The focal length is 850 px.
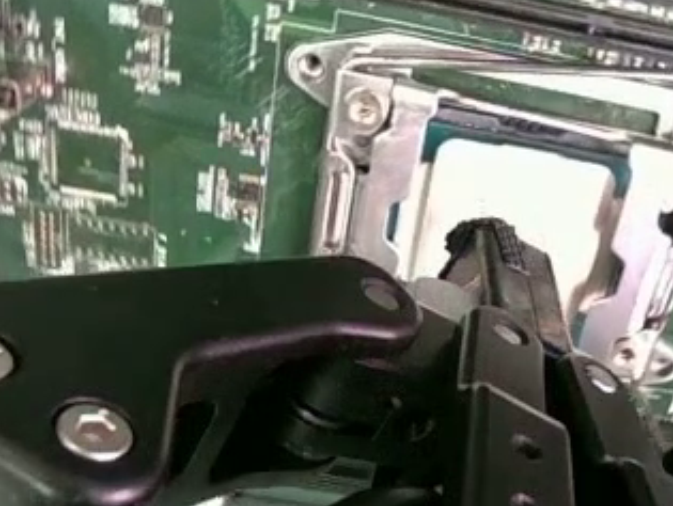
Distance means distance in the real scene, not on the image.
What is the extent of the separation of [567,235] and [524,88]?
0.03 m

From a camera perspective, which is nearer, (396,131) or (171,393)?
(171,393)

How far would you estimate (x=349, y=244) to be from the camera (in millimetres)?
191

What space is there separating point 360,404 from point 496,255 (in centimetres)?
5.4

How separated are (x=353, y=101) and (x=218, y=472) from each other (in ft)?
0.31

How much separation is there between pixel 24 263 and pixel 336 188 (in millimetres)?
79

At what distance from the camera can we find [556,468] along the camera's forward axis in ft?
0.29

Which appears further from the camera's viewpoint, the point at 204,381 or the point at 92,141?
the point at 92,141

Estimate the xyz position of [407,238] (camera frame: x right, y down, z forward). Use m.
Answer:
(0.016, -0.003, 0.187)

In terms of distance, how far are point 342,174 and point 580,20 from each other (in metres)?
0.06

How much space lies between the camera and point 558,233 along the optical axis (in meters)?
0.18

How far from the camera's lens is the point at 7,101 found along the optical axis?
179mm

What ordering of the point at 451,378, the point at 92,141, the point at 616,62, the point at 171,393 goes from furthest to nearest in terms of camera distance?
1. the point at 92,141
2. the point at 616,62
3. the point at 451,378
4. the point at 171,393

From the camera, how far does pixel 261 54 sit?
0.18 meters

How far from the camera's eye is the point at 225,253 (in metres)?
0.20

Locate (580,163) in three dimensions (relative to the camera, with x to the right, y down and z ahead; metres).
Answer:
(0.051, -0.019, 0.175)

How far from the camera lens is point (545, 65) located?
173 mm

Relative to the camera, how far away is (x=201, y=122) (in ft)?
0.62

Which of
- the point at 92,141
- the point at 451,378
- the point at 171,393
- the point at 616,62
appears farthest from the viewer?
the point at 92,141

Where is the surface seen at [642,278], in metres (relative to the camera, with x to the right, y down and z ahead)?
(0.065, 0.005, 0.176)

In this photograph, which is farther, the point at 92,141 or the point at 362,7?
the point at 92,141

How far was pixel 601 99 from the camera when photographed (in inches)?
6.86

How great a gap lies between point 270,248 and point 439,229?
0.134 ft
